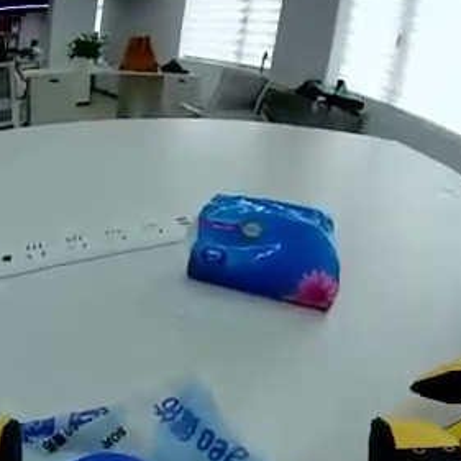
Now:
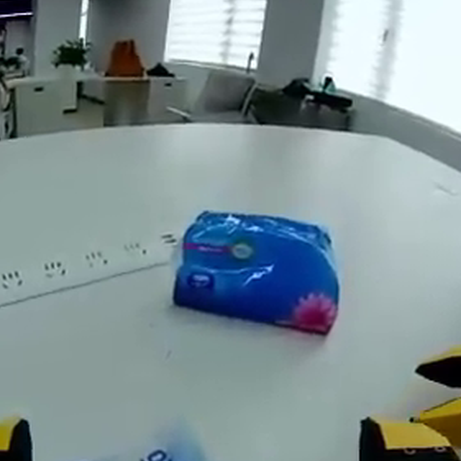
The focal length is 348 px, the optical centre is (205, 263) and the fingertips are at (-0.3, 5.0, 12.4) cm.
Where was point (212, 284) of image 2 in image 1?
[224, 259]
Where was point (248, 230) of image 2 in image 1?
[258, 211]
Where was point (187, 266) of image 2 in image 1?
[201, 242]
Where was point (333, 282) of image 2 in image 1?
[335, 262]
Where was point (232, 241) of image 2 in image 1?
[243, 221]
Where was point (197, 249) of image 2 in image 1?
[211, 226]
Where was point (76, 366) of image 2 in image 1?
[95, 326]
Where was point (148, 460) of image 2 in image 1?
[162, 405]
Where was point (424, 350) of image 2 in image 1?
[426, 347]
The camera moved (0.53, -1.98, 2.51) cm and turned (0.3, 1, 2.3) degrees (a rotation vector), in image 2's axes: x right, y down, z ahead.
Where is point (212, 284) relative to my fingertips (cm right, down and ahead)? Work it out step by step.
Match in image 1: (224, 259)
Lens distortion: small
Without the rotation = (224, 259) rotated by (-0.3, -1, -2.3) degrees = (218, 260)
Disparity in y = 260 − 284 = -24 px
Pixels from centre = 260 − 263 = -3 px
Depth = (focal length × move down − pixels from centre × move ahead) ÷ disparity = (348 × (-1.98) − (-3) × 2.51) ÷ (-24) = (-689.04 − (-7.53)) ÷ (-24) = -681.51 ÷ (-24) = 28.4 cm
Right of the camera = (x − centre x) × depth ÷ focal length = (212 − 205) × 28.4 ÷ 348 = 0.6 cm
Down from the camera = (y − centre y) × depth ÷ focal length = (284 − 263) × 28.4 ÷ 348 = 1.7 cm
Offset = (right, down, depth) − fingertips = (0.6, 1.7, 28.4) − (-0.3, 5.0, 12.4) = (0.9, -3.3, 16.0) cm
Would the fingertips close on that exact spot? no
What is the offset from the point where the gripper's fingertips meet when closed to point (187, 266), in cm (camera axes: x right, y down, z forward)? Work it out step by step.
Match in image 1: (201, 242)
Lens distortion: small
Without the rotation = (201, 242) rotated by (-0.3, -1, -2.3) degrees = (194, 244)
Disparity in y = 244 − 266 = -22 px
Pixels from centre = 244 − 263 = -19 px
Depth = (focal length × move down − pixels from centre × move ahead) ÷ disparity = (348 × (-1.98) − (-19) × 2.51) ÷ (-22) = (-689.04 − (-47.69)) ÷ (-22) = -641.35 ÷ (-22) = 29.2 cm
Right of the camera = (x − centre x) × depth ÷ focal length = (187 − 205) × 29.2 ÷ 348 = -1.5 cm
Down from the camera = (y − centre y) × depth ÷ focal length = (266 − 263) × 29.2 ÷ 348 = 0.3 cm
Offset = (right, down, depth) − fingertips = (-1.5, 0.3, 29.2) − (-0.3, 5.0, 12.4) = (-1.2, -4.7, 16.8) cm
Would the fingertips close on that exact spot? no
